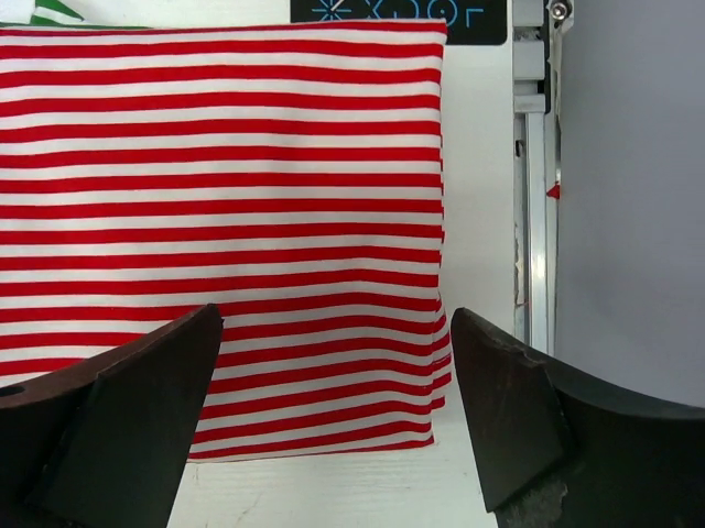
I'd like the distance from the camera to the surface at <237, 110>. 19.4 centimetres
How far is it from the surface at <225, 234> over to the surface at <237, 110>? 5.7 centimetres
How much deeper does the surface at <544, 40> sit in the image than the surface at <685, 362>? 6.7 centimetres
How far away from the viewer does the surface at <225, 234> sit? 19.6 centimetres
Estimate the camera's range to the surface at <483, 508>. 22.9 centimetres
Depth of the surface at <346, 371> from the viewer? 20.2 centimetres
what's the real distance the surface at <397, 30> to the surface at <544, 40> 9.8 centimetres
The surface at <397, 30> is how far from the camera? 19.9 centimetres
